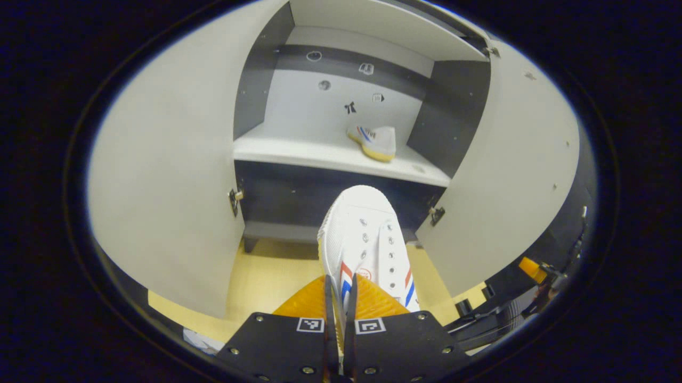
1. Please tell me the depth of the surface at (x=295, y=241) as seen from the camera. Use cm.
28.2
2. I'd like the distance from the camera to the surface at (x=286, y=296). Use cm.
28.4
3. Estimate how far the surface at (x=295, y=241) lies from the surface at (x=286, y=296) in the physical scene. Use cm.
15.5
